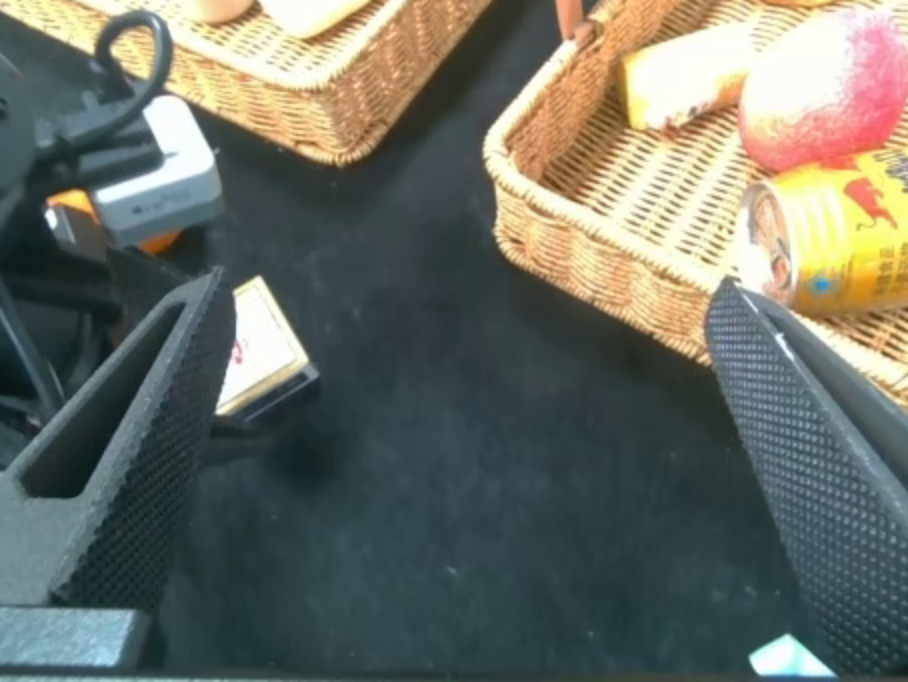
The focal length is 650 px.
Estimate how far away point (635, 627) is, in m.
0.26
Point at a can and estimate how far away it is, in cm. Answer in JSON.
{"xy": [891, 229], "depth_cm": 24.3}
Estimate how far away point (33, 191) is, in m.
0.20
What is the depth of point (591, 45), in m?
0.32
